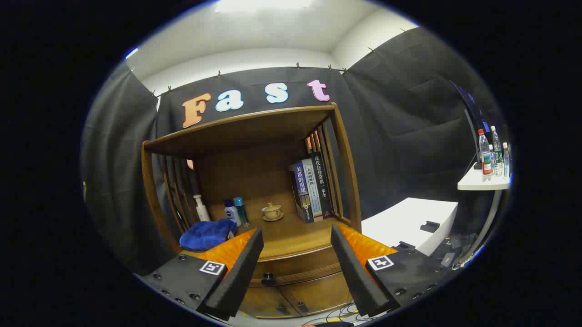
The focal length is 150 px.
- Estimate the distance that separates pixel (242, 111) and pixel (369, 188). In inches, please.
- Approx. 54.0 in
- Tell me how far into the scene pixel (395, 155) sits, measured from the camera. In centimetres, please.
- Approx. 108.1 cm
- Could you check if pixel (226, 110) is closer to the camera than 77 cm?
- No
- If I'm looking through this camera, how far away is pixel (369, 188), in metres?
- Approx. 1.242 m
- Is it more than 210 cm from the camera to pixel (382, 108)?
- No
